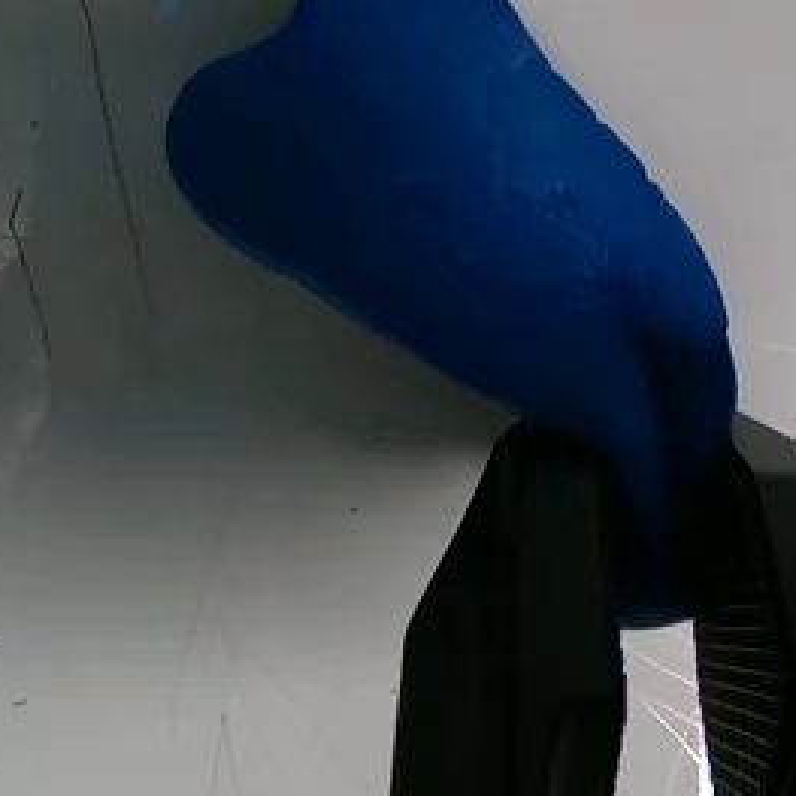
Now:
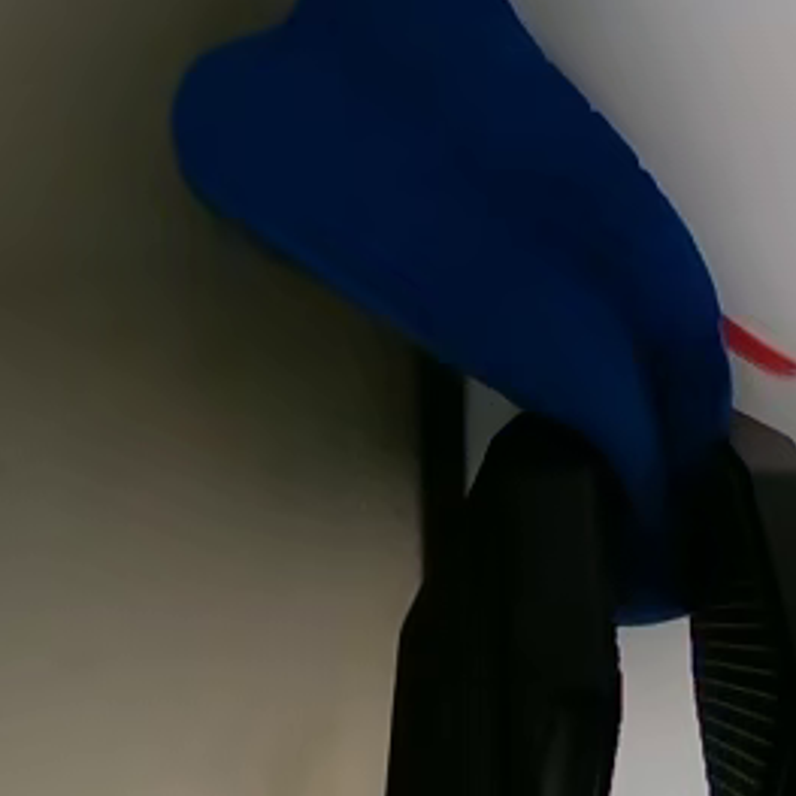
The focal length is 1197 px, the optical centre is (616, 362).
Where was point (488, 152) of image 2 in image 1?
moved
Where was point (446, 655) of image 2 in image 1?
on the gripper
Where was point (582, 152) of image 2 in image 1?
moved
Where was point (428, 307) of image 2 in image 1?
moved
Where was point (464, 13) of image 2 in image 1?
moved
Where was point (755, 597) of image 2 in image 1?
on the gripper
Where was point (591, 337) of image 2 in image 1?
moved
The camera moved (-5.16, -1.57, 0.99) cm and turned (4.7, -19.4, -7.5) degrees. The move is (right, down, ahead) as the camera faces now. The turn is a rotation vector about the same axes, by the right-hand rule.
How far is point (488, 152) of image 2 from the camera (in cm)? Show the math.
Match in image 1: it moved, so can't triangulate
Depth by eye: about 11.7 cm
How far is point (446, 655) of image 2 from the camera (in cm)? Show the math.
Match in image 1: it moves with the camera, so can't triangulate
Depth by eye: about 9.0 cm
